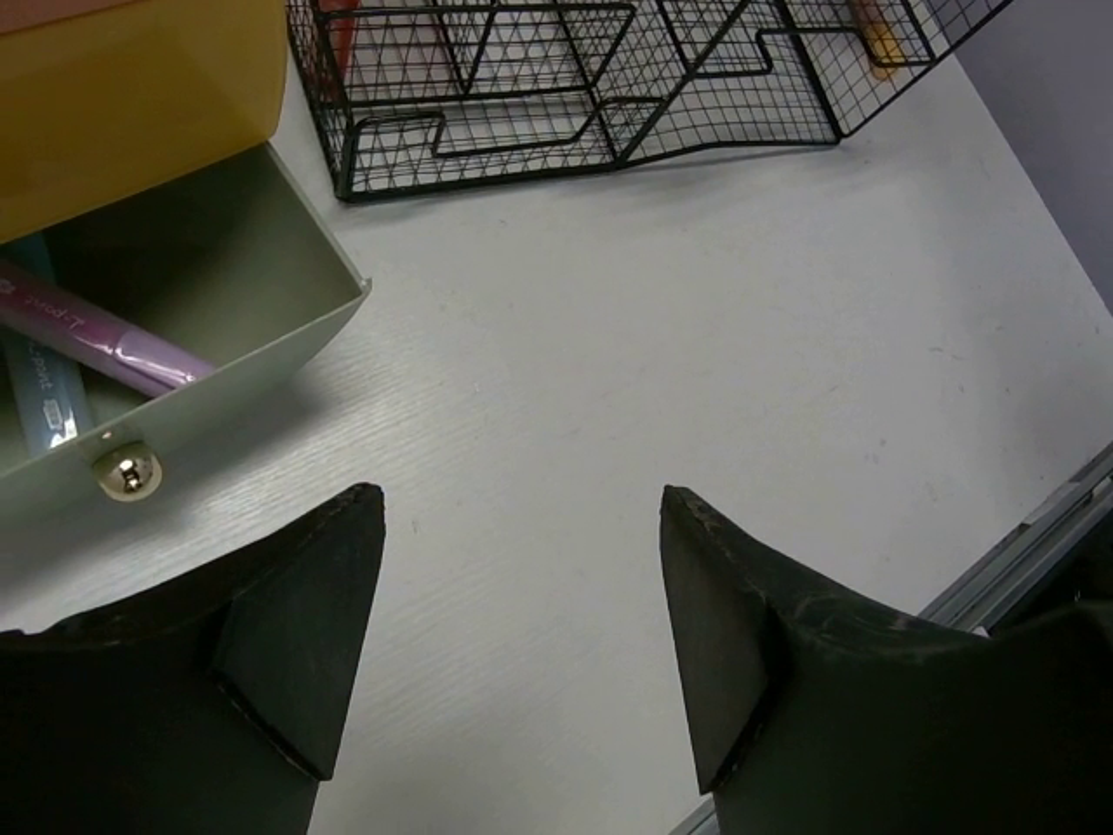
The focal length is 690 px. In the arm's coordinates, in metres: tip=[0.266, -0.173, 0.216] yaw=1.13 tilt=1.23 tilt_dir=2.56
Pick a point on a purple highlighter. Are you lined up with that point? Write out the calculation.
Purple highlighter: at (40, 312)
Going straight down, the gripper lands at: (375, 579)
Offset right in the picture ≈ -0.145 m
Offset up in the picture ≈ 0.091 m
Picture right, in the arm's axes = (cos(yaw), sin(yaw)) = (cos(1.13), sin(1.13)) = (0.427, 0.904)
Picture up, in the arm's axes = (-sin(yaw), cos(yaw)) = (-0.904, 0.427)
Move = offset right × picture right + offset up × picture up = -0.145 × (0.427, 0.904) + 0.091 × (-0.904, 0.427) = (-0.144, -0.092) m
Target = tip + move = (0.266, -0.173) + (-0.144, -0.092) = (0.122, -0.265) m
Distance to move = √((-0.144)² + (-0.092)²) = 0.171 m
Lined up (within 0.02 m)? 0.171 ≥ 0.02, so no
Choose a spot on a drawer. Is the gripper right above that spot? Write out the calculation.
Drawer: at (218, 260)
Going straight down, the gripper lands at: (375, 579)
Offset right in the picture ≈ -0.086 m
Offset up in the picture ≈ 0.132 m
Picture right, in the arm's axes = (cos(yaw), sin(yaw)) = (cos(1.13), sin(1.13)) = (0.427, 0.904)
Picture up, in the arm's axes = (-sin(yaw), cos(yaw)) = (-0.904, 0.427)
Move = offset right × picture right + offset up × picture up = -0.086 × (0.427, 0.904) + 0.132 × (-0.904, 0.427) = (-0.156, -0.021) m
Target = tip + move = (0.266, -0.173) + (-0.156, -0.021) = (0.110, -0.194) m
Distance to move = √((-0.156)² + (-0.021)²) = 0.157 m
Lined up (within 0.02 m)? 0.157 ≥ 0.02, so no
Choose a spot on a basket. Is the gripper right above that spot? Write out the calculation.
Basket: at (435, 94)
Going straight down, the gripper lands at: (375, 579)
Offset right in the picture ≈ 0.010 m
Offset up in the picture ≈ 0.288 m
Picture right, in the arm's axes = (cos(yaw), sin(yaw)) = (cos(1.13), sin(1.13)) = (0.427, 0.904)
Picture up, in the arm's axes = (-sin(yaw), cos(yaw)) = (-0.904, 0.427)
Move = offset right × picture right + offset up × picture up = 0.010 × (0.427, 0.904) + 0.288 × (-0.904, 0.427) = (-0.256, 0.132) m
Target = tip + move = (0.266, -0.173) + (-0.256, 0.132) = (0.010, -0.041) m
Distance to move = √((-0.256)² + 0.132²) = 0.288 m
Lined up (within 0.02 m)? 0.288 ≥ 0.02, so no
